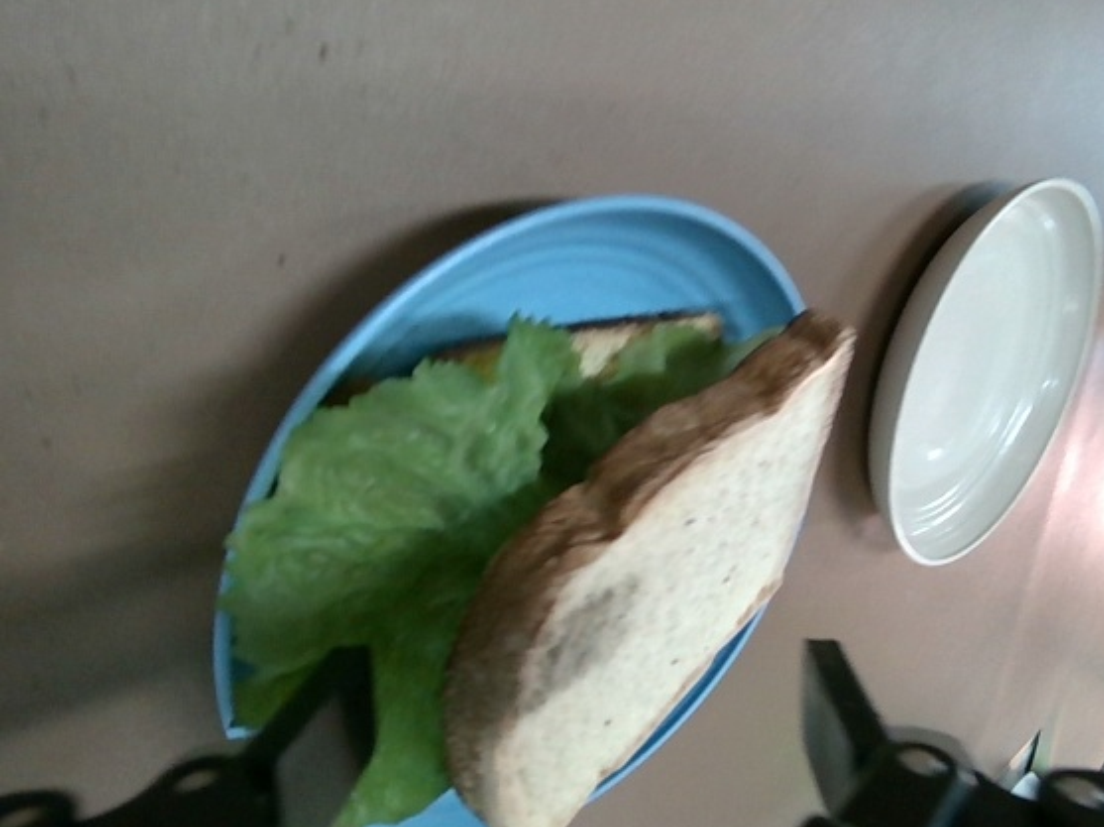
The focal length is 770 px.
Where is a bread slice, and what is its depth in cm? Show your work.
Location: (615, 597)
Opposite edges: (454, 782), (846, 332)
Span in pixels = sqrt((846 - 454)^2 + (782 - 332)^2) = 597 px
Real span: about 13.3 cm
Distance = focal length * real span / span in pixels = 770 * 13.3 / 597 = 17.2 cm
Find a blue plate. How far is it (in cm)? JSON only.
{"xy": [601, 256], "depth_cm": 20.8}
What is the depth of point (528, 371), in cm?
17.7
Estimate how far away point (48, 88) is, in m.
0.134
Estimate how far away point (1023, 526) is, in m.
0.554
